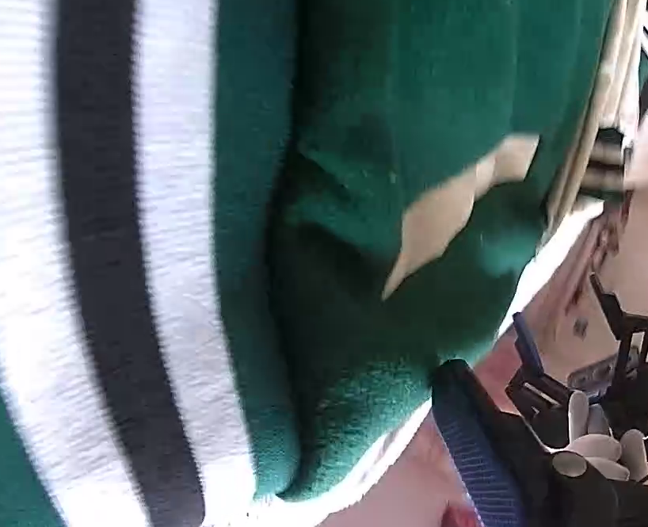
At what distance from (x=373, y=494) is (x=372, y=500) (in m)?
0.02

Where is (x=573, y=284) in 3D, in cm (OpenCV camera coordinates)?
(88.8, 8.4, 157.9)

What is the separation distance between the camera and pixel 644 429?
331 mm

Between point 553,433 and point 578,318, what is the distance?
5.142 ft

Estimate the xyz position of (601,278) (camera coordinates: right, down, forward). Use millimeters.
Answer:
(1127, 76, 1758)

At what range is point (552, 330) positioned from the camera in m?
1.66

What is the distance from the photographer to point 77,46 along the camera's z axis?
0.05 metres

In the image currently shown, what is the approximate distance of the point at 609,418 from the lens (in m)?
0.35

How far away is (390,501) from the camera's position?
125.0cm

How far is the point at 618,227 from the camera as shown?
165.9 centimetres

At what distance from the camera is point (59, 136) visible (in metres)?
0.06

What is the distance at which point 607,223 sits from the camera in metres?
1.60

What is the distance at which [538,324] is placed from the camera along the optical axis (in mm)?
1690

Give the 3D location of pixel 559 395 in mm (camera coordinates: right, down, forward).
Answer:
(217, 122, 401)
